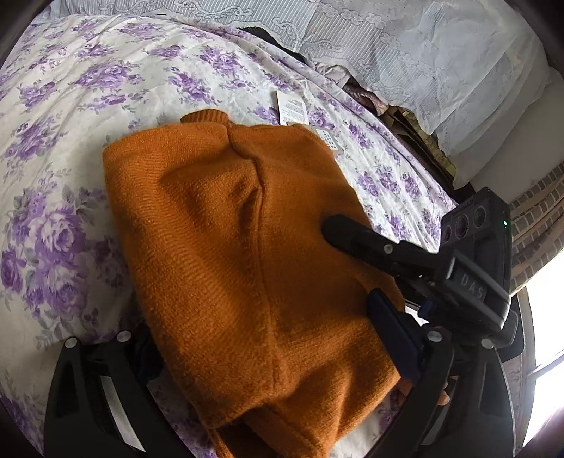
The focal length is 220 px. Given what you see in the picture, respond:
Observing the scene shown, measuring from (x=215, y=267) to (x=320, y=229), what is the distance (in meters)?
0.062

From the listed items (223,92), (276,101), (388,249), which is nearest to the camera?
(388,249)

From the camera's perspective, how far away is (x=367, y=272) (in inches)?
4.65

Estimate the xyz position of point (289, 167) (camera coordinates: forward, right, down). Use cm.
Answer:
(12.5, 0.6, -3.8)

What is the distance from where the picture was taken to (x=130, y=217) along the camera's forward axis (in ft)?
0.237

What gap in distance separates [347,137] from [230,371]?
0.327m

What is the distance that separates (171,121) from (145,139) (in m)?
0.061

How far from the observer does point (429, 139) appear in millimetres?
528

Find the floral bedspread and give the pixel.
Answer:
[71,92]

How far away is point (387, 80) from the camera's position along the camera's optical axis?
39.3 centimetres

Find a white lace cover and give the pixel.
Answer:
(405,46)

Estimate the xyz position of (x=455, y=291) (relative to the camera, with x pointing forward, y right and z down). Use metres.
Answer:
(0.073, 0.082, 0.028)

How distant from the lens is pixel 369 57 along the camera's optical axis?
35.7 cm

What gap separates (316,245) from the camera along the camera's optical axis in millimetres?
113

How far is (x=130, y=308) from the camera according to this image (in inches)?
2.94

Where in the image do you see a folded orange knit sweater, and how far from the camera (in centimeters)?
[240,254], 9.3 centimeters

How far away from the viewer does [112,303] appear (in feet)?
0.227

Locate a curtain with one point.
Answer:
(539, 218)

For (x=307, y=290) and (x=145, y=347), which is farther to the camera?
(x=307, y=290)

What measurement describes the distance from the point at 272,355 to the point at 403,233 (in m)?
0.282

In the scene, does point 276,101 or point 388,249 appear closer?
point 388,249
